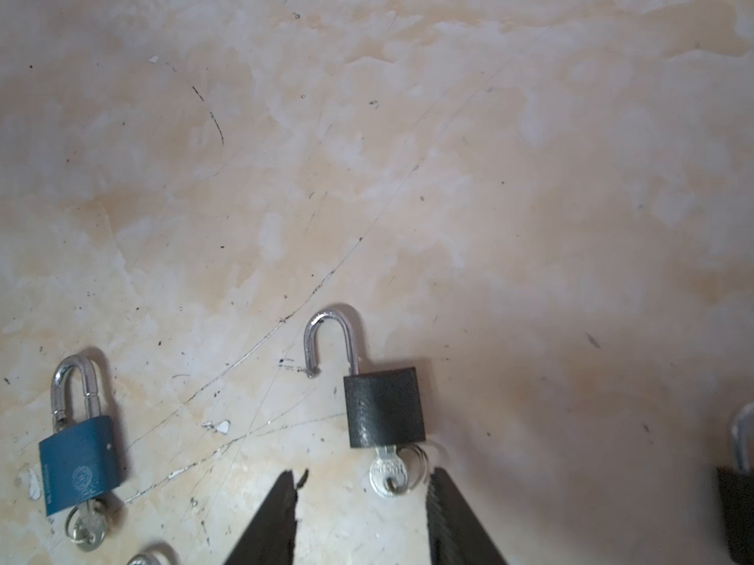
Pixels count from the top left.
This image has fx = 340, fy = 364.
| camera depth of the silver shackle seen at (77, 362) | 18.4 centimetres |
| closest to lens, the blue padlock seen at (77, 453) or the black padlock seen at (383, 409) | The black padlock |
| depth of the small key seen at (387, 472) | 14.7 centimetres |
| point-to-point distance the black padlock seen at (383, 409)–the small key seen at (387, 472) | 2.7 centimetres |
